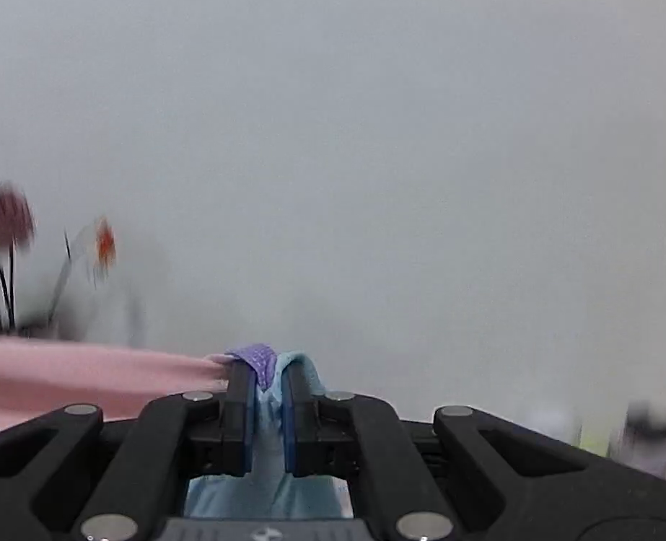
distance from camera to pixel (338, 249), in inches? Answer in JSON.
Answer:
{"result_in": 25.7}
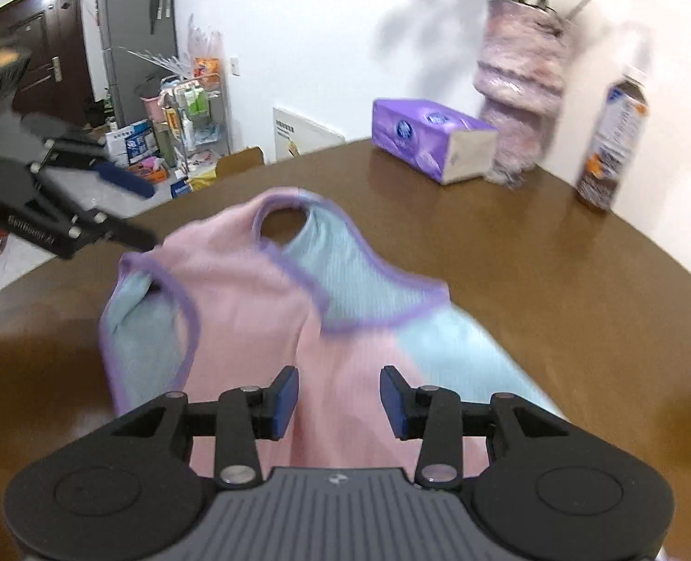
distance from camera to pixel (227, 48), in inches? Answer in JSON.
Answer:
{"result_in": 47.8}
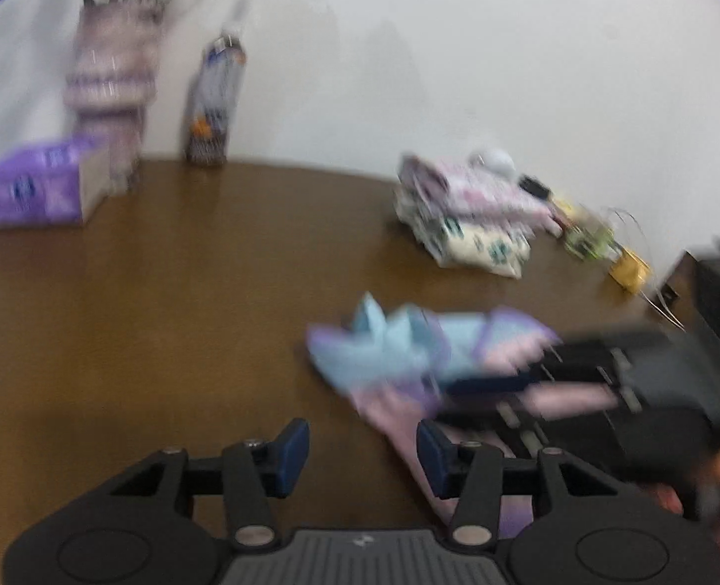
distance from camera to pixel (245, 182), in inches? Answer in JSON.
Answer:
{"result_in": 18.3}
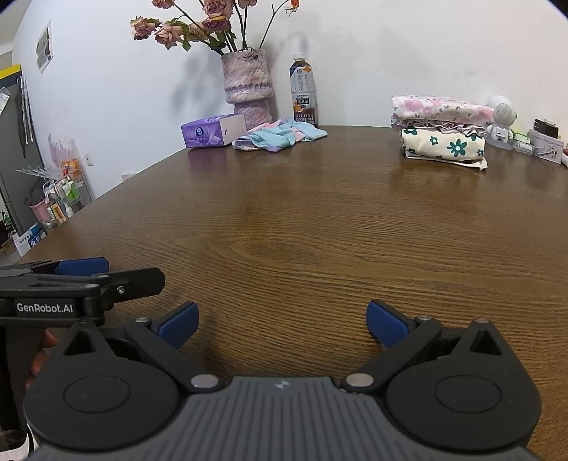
distance from camera to pixel (272, 381), in inches? Answer in JSON.
Answer:
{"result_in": 2.2}
